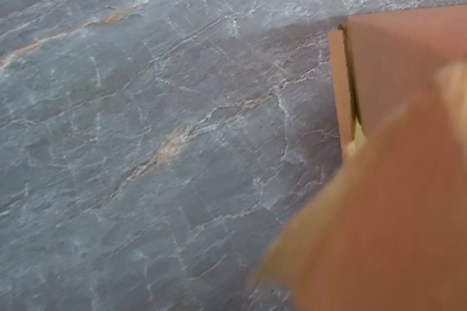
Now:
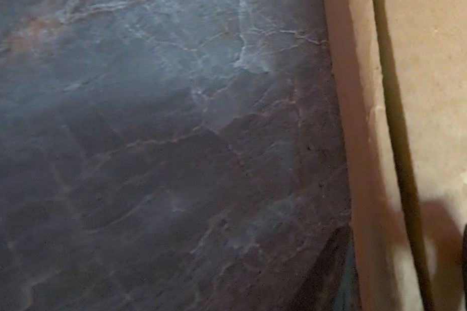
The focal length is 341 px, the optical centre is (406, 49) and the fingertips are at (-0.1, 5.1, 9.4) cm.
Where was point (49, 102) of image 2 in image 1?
[173, 193]
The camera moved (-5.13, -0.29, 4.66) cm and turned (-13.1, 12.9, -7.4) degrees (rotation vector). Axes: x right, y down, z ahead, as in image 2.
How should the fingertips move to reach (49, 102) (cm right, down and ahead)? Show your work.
Match in image 1: (173, 193)
Lens distortion: small, but non-square pixels can throw off triangulation
Depth by eye ≈ 11.0 cm
Right of the camera = (x − centre x) × depth ÷ focal length = (49 − 406) × 11.0 ÷ 341 = -11.5 cm
Down from the camera = (y − centre y) × depth ÷ focal length = (102 − 49) × 11.0 ÷ 341 = 1.7 cm
From the fingertips = (right, down, depth) − fingertips = (-11.5, 1.7, 11.0) − (-0.1, 5.1, 9.4) = (-11.4, -3.4, 1.6) cm
If I closed now, would that point be between the fingertips? no
